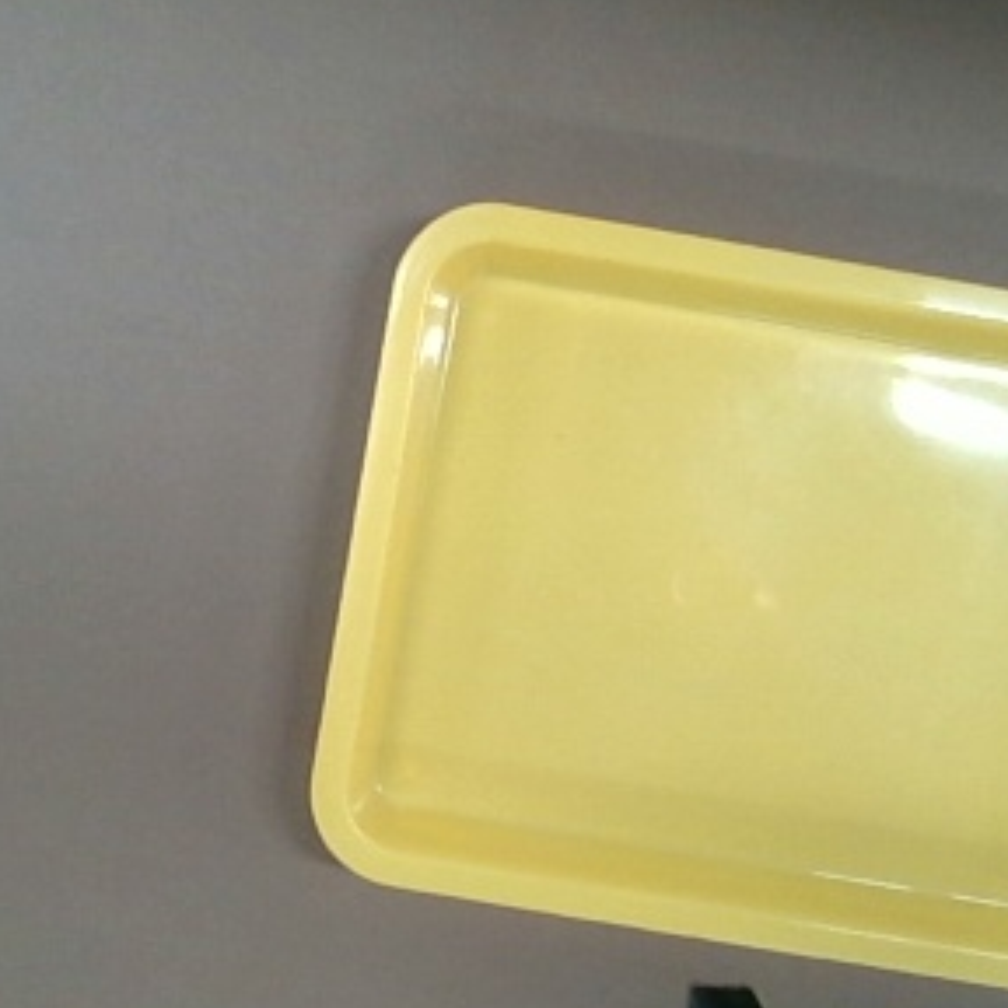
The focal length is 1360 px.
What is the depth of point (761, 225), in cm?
53.2
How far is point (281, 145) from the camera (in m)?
0.53
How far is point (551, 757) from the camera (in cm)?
54.7
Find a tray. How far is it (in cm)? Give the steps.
Location: (792, 603)
Edges: (726, 944), (842, 264)
Size in the image = √((842 - 726)² + (944 - 264)²) = 690 px
Physical size ≈ 26.7 cm
Distance from the camera = focal length · physical size / size in the image = 1360 · 26.7 / 690 = 52.6 cm
